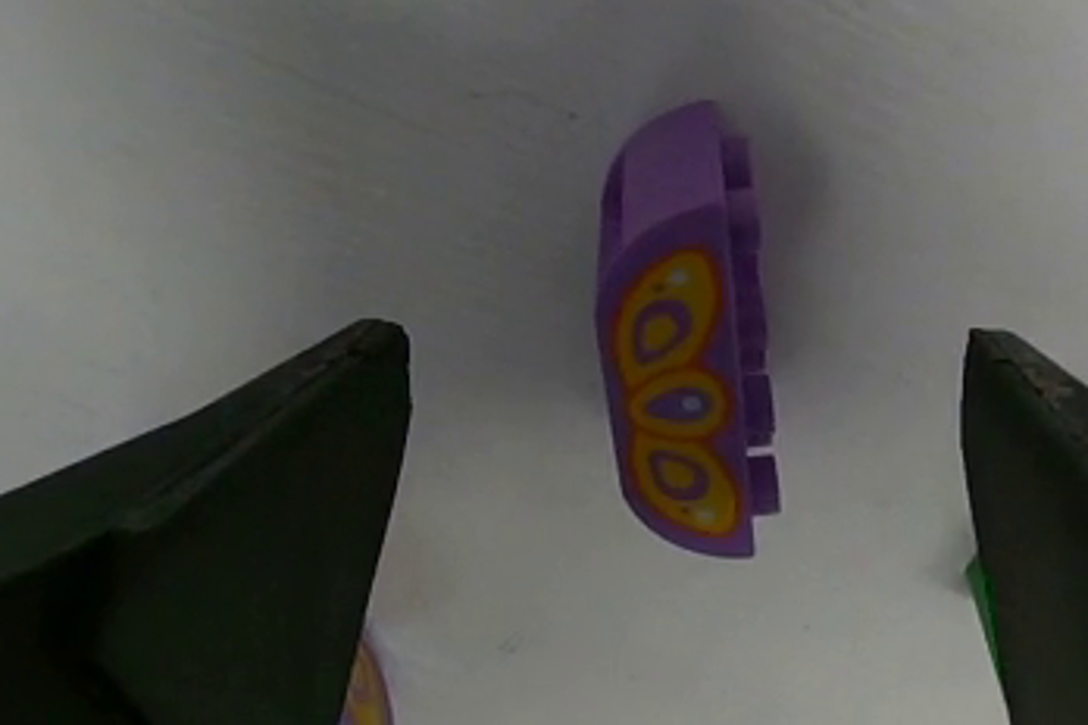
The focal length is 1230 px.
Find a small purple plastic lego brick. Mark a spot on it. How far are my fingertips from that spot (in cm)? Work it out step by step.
Where the fingertips would meet: pixel (679, 350), depth ~ 14.9 cm
Small purple plastic lego brick: pixel (680, 310), depth ~ 16.5 cm
Forward = object depth - fingertip depth = 16.5 - 14.9 = 1.6 cm
Right of the fingertips ~ -0.1 cm
Down from the fingertips ~ -0.4 cm
Distance = sqrt(forward**2 + right**2 + down**2) = sqrt(1.6**2 + (-0.1)**2 + (-0.4)**2) = 1.7 cm
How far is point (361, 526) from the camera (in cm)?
13.4
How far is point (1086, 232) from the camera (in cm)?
20.0
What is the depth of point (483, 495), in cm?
22.1
